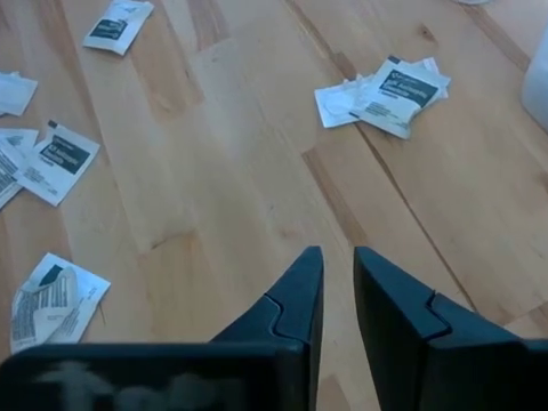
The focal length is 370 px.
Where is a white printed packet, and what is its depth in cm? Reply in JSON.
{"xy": [62, 155], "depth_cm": 28.8}
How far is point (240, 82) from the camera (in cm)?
29.0
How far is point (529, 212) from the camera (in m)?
0.226
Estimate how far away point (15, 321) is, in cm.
24.1
